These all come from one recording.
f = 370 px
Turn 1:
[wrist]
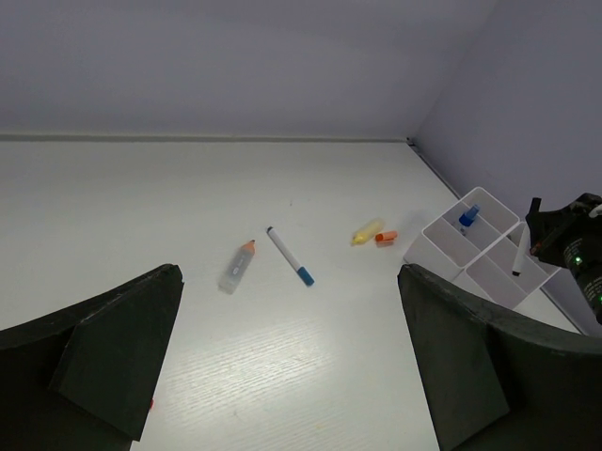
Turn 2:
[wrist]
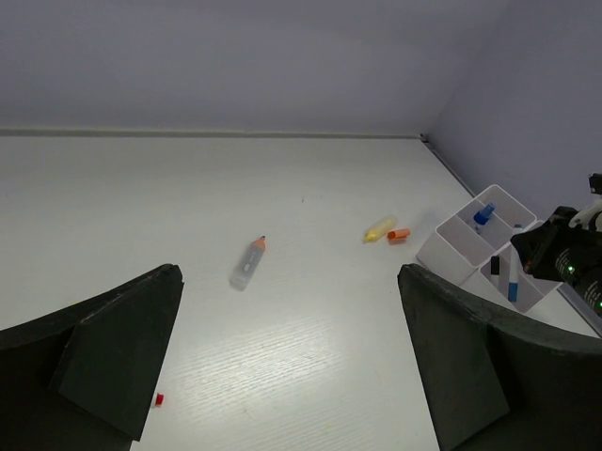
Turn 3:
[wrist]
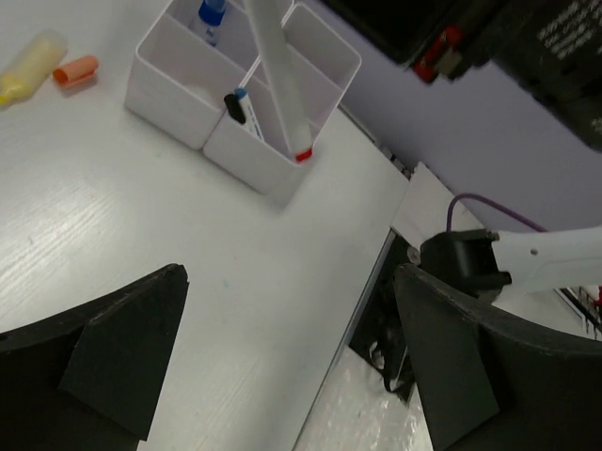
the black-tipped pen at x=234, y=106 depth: 34.9 cm
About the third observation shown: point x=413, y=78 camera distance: 58.0 cm
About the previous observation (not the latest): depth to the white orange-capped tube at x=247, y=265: 52.8 cm
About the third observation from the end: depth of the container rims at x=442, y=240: 65.6 cm
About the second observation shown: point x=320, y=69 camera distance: 75.6 cm
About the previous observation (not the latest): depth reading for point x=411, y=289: 13.6 cm
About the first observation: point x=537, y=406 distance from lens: 6.3 cm
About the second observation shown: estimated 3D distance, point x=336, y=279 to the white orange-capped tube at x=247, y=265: 14.3 cm
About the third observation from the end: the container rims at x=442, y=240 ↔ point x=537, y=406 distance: 62.8 cm
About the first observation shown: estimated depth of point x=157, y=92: 66.0 cm
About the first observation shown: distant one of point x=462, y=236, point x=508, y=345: Point x=462, y=236
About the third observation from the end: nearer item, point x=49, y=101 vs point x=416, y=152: Point x=49, y=101
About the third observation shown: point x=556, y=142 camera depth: 55.2 cm
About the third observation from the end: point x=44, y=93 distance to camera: 58.5 cm
